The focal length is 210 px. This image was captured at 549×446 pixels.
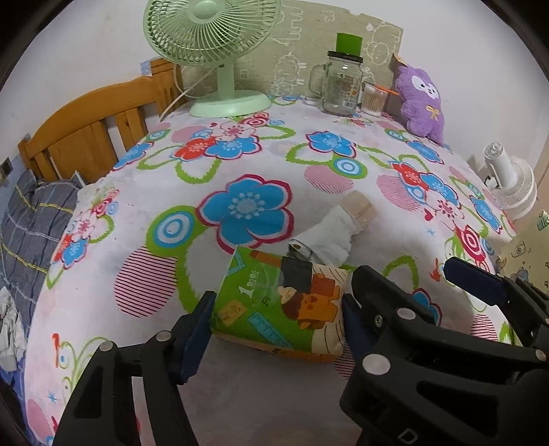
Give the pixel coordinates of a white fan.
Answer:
(511,185)

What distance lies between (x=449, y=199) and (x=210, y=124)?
0.388 m

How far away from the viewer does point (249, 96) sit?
1.194 ft

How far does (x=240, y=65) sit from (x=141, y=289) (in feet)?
1.734

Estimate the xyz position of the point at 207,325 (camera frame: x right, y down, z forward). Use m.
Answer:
(-0.033, 0.040, 0.091)

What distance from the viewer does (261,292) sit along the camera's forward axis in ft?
0.341

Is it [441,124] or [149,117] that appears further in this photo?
[149,117]

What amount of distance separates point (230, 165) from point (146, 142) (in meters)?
0.191

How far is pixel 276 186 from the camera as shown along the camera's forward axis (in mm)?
201

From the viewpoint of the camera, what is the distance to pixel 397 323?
0.198 ft

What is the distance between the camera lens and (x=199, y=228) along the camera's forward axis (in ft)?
0.538

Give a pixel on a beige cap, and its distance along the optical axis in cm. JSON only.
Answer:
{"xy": [360, 210], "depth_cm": 16.1}

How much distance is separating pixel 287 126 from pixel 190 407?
0.357 m

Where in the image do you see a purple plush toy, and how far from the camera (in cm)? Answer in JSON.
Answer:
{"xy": [420, 101], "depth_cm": 32.3}

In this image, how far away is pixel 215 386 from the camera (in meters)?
0.094

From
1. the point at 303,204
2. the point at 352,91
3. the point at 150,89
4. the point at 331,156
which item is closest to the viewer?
the point at 303,204

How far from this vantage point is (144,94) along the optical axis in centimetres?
36.9

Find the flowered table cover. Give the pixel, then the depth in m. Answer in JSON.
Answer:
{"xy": [240, 165], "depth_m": 0.223}

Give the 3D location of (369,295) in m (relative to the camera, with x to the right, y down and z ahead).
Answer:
(0.040, 0.024, 0.083)

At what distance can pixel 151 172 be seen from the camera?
216mm

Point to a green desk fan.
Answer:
[213, 51]

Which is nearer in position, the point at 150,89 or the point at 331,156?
the point at 331,156

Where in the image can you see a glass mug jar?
(340, 86)
